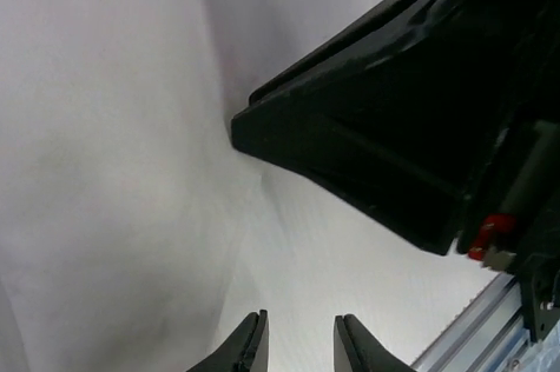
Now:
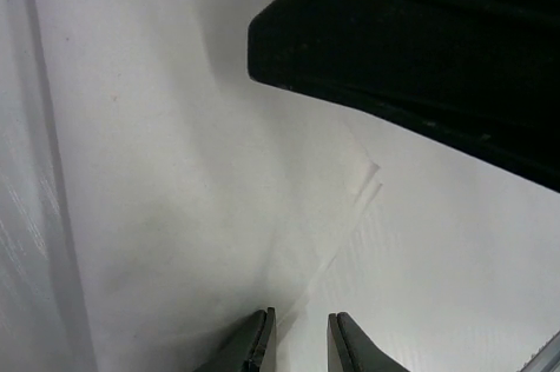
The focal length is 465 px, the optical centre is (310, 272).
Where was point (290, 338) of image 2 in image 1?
[230, 292]
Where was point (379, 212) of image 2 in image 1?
hidden
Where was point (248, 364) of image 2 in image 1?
on the gripper
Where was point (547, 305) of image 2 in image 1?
hidden
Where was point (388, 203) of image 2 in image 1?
hidden
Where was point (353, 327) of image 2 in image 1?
on the gripper
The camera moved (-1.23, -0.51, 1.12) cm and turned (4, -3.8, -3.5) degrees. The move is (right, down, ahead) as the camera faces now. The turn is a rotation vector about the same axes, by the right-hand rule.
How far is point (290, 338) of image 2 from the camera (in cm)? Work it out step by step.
Match in image 1: (230, 292)
Lens distortion: small
With the camera's turn undone = (230, 292) rotated by (-4, 3.8, 3.5) degrees = (259, 320)
Parallax in x = 259 − 290 = -31 px
Pixels from centre = 259 − 310 = -51 px
Depth = (focal length × move right − pixels from centre × move ahead) / parallax = (465 × (-1.23) − (-51) × 1.12) / (-31) = (-571.95 − (-57.12)) / (-31) = -514.83 / (-31) = 16.6 cm
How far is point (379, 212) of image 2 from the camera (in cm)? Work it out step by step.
Match in image 1: hidden, so can't triangulate
Depth by eye ≈ 18.2 cm
